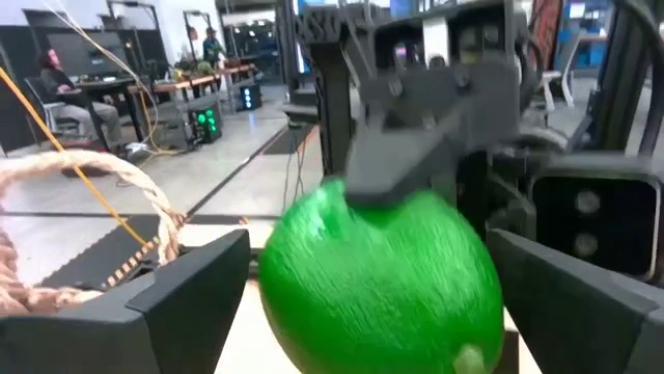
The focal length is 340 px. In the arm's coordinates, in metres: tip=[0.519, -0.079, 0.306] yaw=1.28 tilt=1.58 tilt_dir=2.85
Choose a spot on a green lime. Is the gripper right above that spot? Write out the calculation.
Green lime: at (379, 281)
Going straight down, the gripper lands at: (365, 248)
Error right in the picture ≈ 0.001 m
Error up in the picture ≈ -0.029 m
Picture right, in the arm's axes = (cos(yaw), sin(yaw)) = (cos(1.28), sin(1.28)) = (0.287, 0.958)
Picture up, in the arm's axes = (-sin(yaw), cos(yaw)) = (-0.958, 0.287)
Move = error right × picture right + error up × picture up = 0.001 × (0.287, 0.958) + (-0.029) × (-0.958, 0.287) = (0.028, -0.007) m
Goal = tip + move = (0.519, -0.079) + (0.028, -0.007) = (0.547, -0.086) m
Distance to move = √(0.028² + (-0.007)²) = 0.029 m
Lined up (within 0.02 m)? 0.029 ≥ 0.02, so no
